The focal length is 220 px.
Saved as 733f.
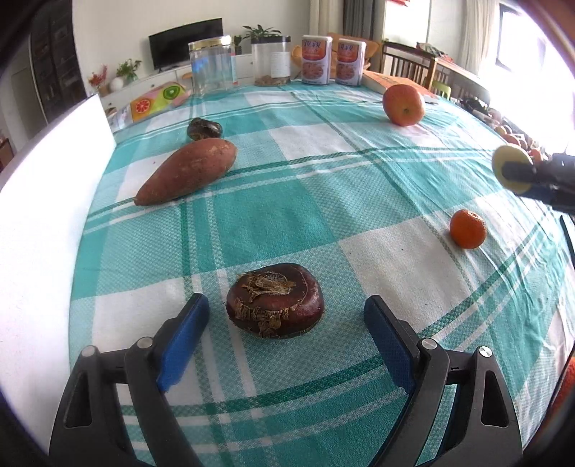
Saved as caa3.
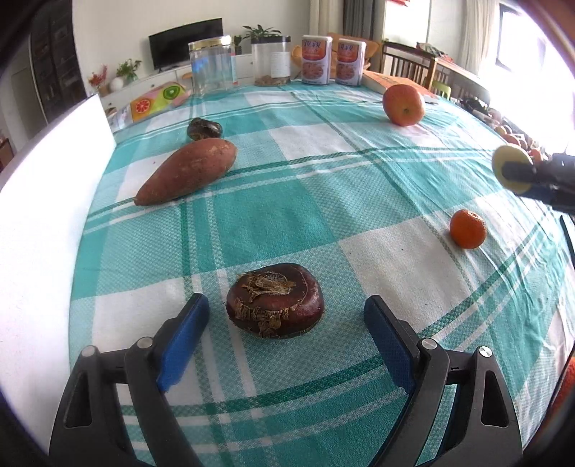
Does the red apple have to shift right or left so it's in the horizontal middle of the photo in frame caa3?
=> Left
